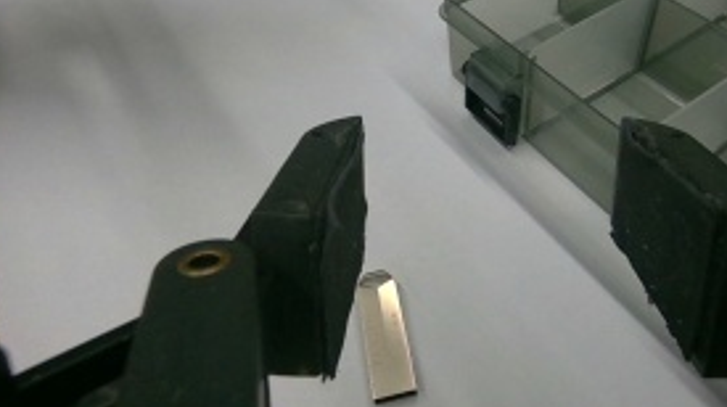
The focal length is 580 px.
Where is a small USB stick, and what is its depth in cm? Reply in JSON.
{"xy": [387, 334], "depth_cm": 16.9}
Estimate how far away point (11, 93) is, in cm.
25.4
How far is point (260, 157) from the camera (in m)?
0.22
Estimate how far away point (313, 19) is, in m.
0.28
